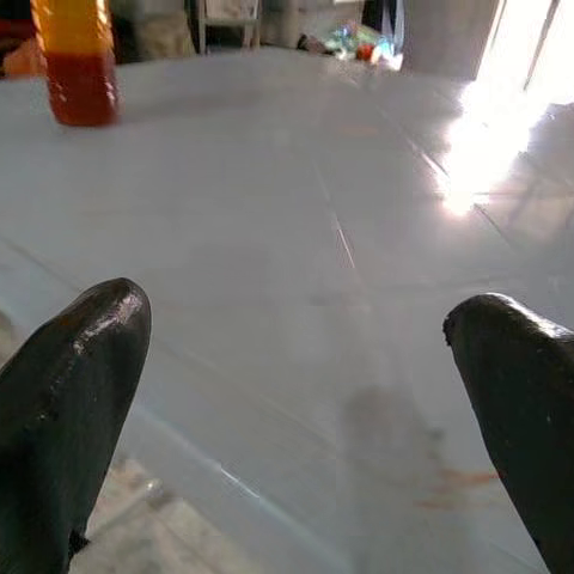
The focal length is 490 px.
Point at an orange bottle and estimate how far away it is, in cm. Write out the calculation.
Position in the image: (74, 36)
Edges: (46, 65), (112, 57)
Size in pixels = sqrt((112 - 46)**2 + (65 - 57)**2) = 66 px
True size ~ 5.4 cm
Depth = focal length * true size / size in pixels = 490 * 5.4 / 66 = 40.1 cm
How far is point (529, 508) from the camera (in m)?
0.078
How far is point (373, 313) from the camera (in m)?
0.226
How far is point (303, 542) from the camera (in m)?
0.139
